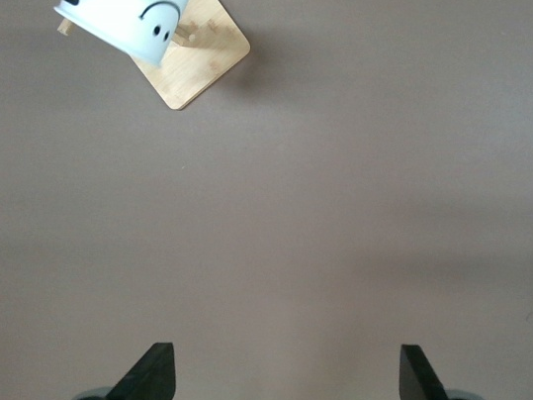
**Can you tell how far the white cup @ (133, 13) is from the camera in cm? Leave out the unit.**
31.9

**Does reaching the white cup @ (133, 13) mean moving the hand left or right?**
left

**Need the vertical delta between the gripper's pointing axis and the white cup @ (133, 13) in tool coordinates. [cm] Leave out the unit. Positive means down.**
-22.1

